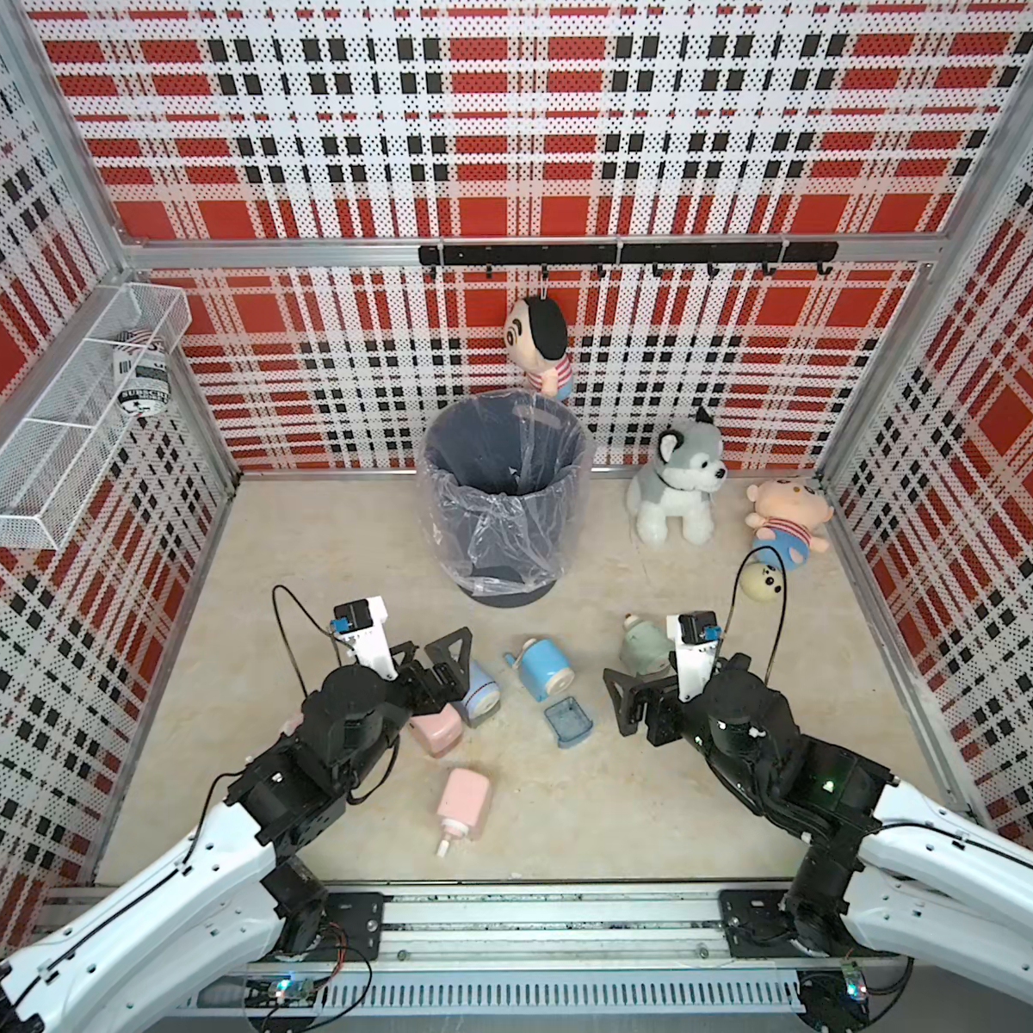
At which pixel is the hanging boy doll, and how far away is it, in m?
(547, 363), 0.946 m
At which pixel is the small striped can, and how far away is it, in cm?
(143, 385), 77.9 cm
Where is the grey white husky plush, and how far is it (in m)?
(680, 484), 1.026 m
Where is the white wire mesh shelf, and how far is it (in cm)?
(100, 390), 81.6 cm
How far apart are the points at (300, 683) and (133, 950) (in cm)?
21.4
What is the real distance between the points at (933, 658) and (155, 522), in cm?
126.9
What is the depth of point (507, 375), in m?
1.126
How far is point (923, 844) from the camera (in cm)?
49.7
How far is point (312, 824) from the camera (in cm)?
55.0
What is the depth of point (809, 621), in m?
1.029
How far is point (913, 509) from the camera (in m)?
1.030
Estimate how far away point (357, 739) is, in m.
0.572
